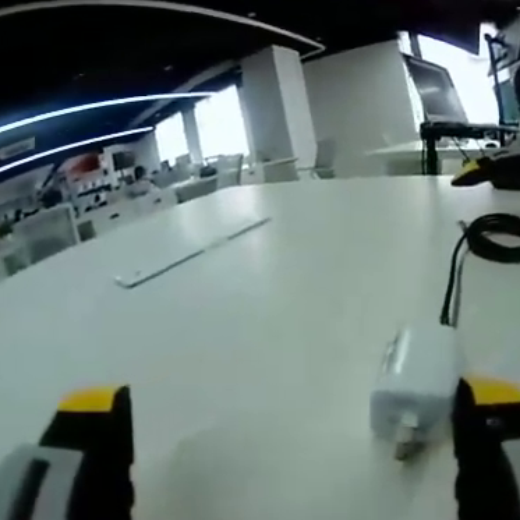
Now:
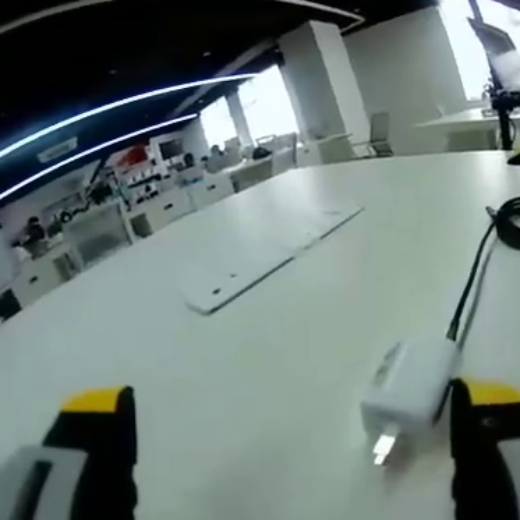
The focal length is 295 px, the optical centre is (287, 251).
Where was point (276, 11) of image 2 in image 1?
[239, 34]
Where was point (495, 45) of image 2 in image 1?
[433, 81]
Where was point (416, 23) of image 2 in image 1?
[371, 55]
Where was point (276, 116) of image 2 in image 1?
[227, 137]
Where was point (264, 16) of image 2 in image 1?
[229, 36]
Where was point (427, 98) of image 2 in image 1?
[375, 128]
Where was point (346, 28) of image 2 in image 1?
[306, 55]
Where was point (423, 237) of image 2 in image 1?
[308, 238]
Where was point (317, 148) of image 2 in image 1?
[262, 170]
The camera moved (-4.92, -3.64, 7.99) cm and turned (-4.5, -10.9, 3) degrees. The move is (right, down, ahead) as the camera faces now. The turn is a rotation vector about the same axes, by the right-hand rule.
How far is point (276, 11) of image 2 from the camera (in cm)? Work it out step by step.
In image 1: (239, 34)
Lens distortion: too large to triangulate
Depth by eye ≈ 305.3 cm
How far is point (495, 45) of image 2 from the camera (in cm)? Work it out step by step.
In image 1: (433, 81)
Lens distortion: too large to triangulate
Depth by eye ≈ 53.6 cm
